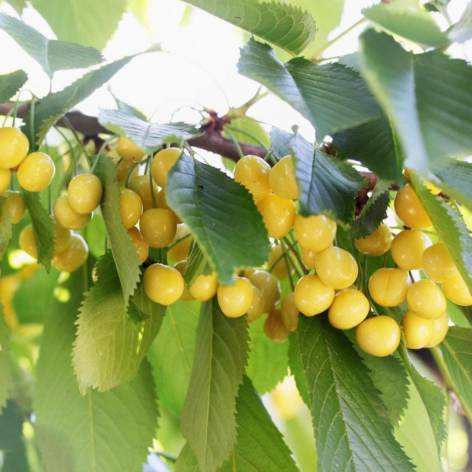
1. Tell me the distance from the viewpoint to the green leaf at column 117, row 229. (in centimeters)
About 34.6 cm from the camera.
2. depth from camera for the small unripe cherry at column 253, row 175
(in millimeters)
Close to 369 mm.
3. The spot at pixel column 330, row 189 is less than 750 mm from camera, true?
yes
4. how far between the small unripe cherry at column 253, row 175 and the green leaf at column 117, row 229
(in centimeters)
Just about 7.1 cm.
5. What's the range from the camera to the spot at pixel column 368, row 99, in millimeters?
Depth: 321 mm.
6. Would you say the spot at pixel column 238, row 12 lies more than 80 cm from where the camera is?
no
